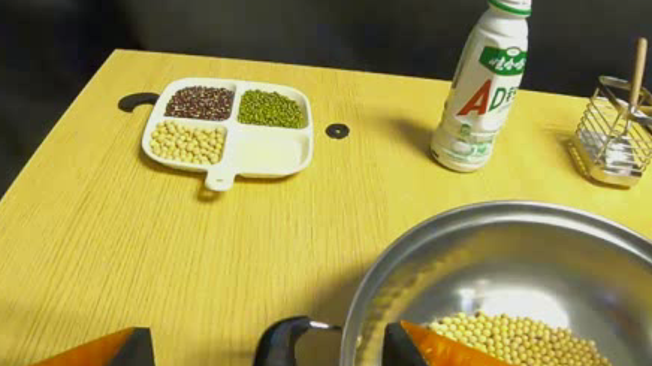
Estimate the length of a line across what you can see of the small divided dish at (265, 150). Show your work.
Physical size ≈ 16.3 cm
Edges: (144, 130), (313, 140)
Size in pixels = √((313 - 144)² + (140 - 130)²) = 169 px
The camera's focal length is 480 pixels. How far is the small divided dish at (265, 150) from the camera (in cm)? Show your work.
Depth = focal length · physical size / size in pixels = 480 · 16.3 / 169 = 46.3 cm
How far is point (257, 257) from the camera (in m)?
0.340
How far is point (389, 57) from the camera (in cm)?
72.0
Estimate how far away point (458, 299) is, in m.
0.284
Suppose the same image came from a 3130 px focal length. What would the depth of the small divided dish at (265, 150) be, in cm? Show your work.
Depth = focal length · physical size / size in pixels = 3130 · 16.3 / 169 = 301.9 cm
